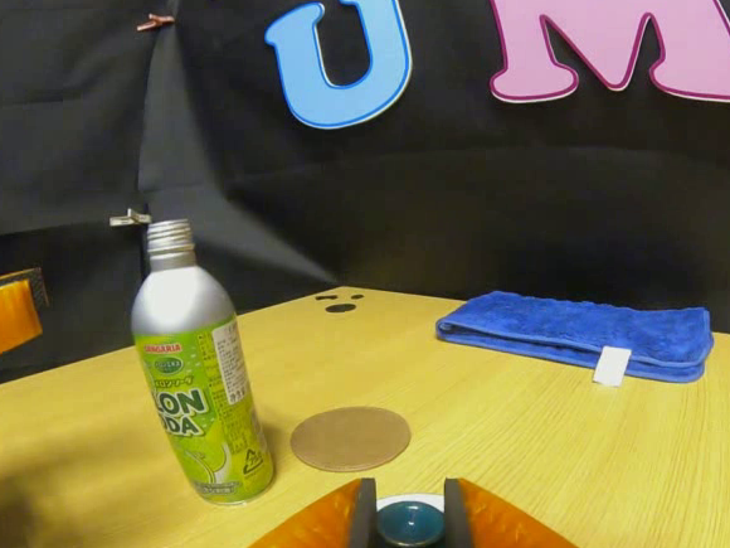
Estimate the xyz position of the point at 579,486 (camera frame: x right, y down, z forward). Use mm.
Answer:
(127, 143, 185)

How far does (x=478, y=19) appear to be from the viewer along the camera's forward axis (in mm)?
459

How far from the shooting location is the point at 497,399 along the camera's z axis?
320mm

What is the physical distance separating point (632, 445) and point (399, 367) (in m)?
0.256

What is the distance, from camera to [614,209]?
17.27 inches

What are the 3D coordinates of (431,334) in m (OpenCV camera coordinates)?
(0.085, 0.089, 0.513)

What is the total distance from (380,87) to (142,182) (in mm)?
770

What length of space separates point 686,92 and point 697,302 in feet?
1.012

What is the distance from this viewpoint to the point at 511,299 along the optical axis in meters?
0.565

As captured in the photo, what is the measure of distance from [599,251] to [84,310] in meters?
1.112

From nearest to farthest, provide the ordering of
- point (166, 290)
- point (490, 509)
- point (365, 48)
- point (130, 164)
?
point (490, 509), point (166, 290), point (365, 48), point (130, 164)

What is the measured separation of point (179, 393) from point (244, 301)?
808mm

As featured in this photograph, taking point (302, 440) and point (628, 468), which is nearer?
point (628, 468)

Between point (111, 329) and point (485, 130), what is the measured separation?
0.987 meters

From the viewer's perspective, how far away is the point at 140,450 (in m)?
0.279

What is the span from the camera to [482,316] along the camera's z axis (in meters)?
0.504

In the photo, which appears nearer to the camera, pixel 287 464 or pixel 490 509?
pixel 490 509

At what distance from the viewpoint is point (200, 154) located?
968 millimetres

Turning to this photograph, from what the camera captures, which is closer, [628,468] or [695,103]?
[628,468]

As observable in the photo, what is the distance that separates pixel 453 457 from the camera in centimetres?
24.3

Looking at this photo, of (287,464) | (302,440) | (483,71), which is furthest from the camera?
(483,71)

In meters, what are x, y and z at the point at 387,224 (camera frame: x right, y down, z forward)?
(0.037, -0.096, 0.690)

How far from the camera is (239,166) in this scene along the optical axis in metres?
0.894
